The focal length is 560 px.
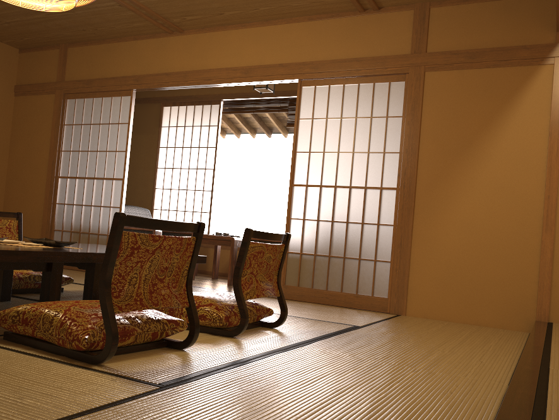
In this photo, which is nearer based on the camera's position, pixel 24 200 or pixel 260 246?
pixel 260 246

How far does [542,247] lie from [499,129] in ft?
3.04

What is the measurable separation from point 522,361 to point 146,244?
157 cm

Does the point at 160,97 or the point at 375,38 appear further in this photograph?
the point at 160,97

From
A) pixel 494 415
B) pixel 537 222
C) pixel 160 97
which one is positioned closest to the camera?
pixel 494 415

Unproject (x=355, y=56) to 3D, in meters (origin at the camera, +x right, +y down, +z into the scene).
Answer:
(0.64, -1.29, 4.76)

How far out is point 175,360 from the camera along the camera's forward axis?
7.00ft

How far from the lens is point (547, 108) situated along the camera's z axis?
407 cm

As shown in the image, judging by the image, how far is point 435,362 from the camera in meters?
2.57

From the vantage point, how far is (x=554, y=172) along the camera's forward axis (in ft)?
13.1

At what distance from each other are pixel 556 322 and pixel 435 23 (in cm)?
244

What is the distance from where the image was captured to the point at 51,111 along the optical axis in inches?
250

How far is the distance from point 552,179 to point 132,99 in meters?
4.04

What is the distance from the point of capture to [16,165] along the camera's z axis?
21.4 feet

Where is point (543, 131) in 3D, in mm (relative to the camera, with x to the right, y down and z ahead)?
(1905, -564, 4064)

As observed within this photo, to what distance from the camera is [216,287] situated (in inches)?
215

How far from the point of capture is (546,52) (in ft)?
13.4

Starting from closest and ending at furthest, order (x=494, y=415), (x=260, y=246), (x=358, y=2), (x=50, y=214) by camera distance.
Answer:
(x=494, y=415)
(x=260, y=246)
(x=358, y=2)
(x=50, y=214)

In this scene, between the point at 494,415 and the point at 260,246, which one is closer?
the point at 494,415

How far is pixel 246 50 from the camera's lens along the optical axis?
5255 millimetres

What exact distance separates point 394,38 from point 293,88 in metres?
2.39

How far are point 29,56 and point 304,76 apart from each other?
3.61 m

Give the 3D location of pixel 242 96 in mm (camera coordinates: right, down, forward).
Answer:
(-473, -1453, 7199)
